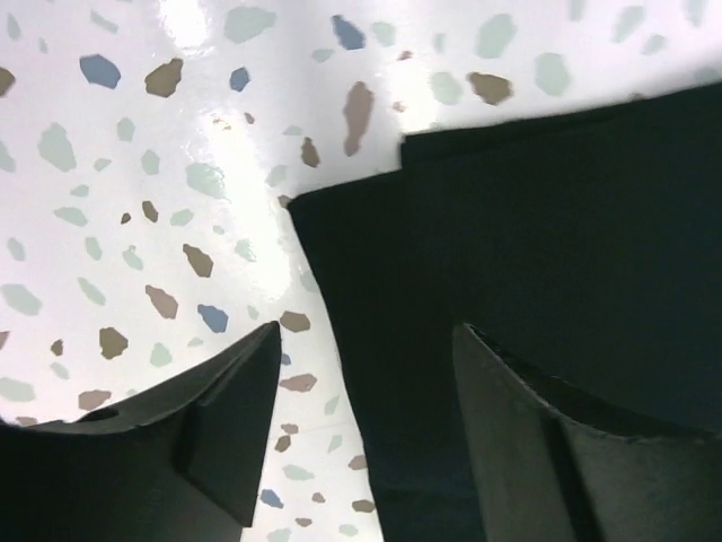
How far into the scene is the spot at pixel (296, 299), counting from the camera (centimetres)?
23.0 cm
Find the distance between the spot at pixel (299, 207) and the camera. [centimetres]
20.6 cm
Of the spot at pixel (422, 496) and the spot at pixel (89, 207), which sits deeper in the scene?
the spot at pixel (422, 496)
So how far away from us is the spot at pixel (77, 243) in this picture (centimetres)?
21.1 cm
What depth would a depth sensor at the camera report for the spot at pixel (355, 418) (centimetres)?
25.0 cm
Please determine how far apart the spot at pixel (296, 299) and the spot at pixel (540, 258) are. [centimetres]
12.5 cm
